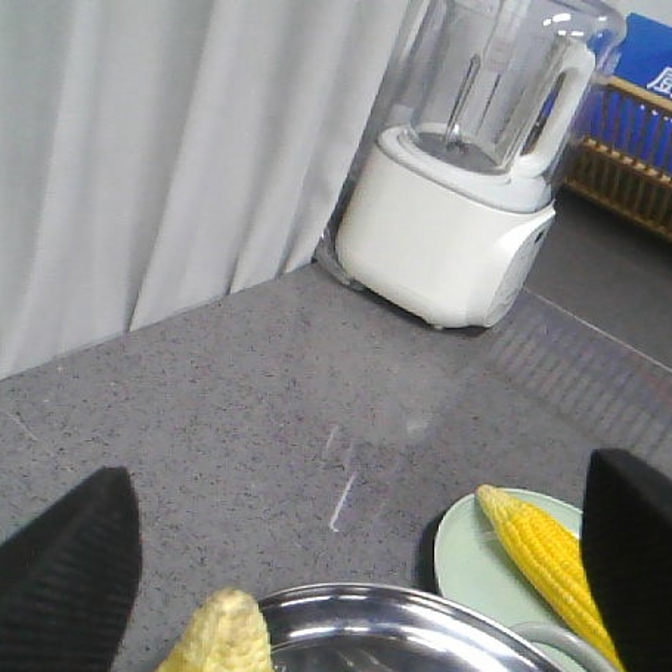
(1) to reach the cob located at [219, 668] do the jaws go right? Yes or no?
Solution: No.
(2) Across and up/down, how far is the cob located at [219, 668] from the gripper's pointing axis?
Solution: Left 3.5 centimeters / down 7.9 centimeters.
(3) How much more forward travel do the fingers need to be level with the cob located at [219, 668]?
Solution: Roughly 4.4 centimeters.
